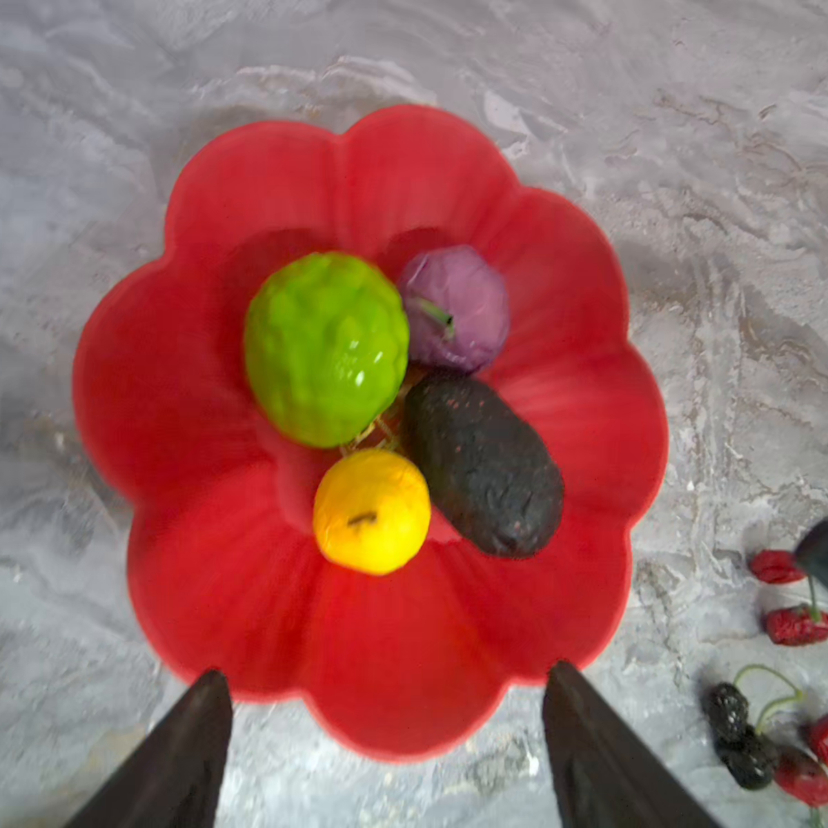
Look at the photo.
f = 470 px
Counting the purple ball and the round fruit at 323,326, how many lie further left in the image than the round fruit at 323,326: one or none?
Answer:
none
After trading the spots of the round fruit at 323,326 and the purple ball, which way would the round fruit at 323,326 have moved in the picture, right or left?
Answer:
right
